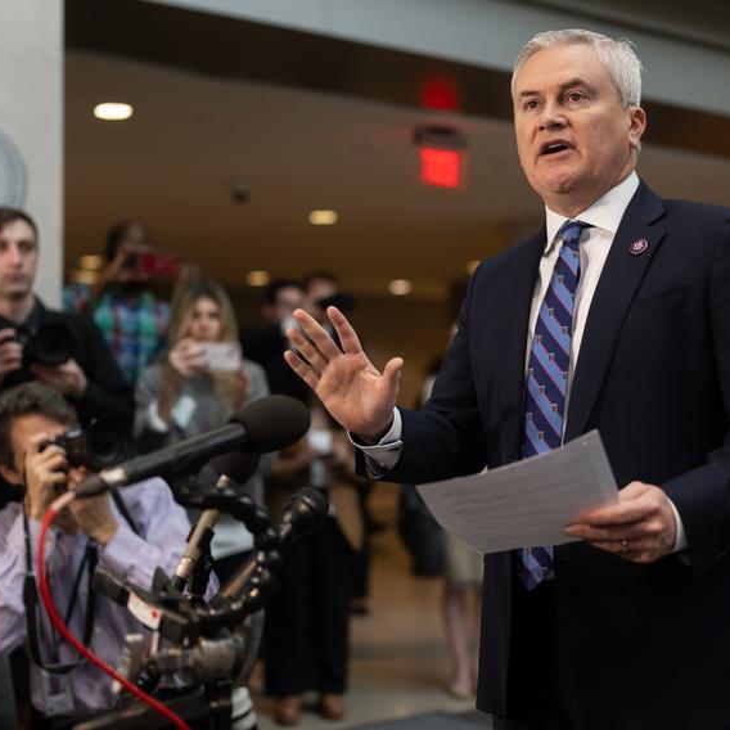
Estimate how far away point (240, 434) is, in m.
1.227
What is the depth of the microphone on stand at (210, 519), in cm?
129.2
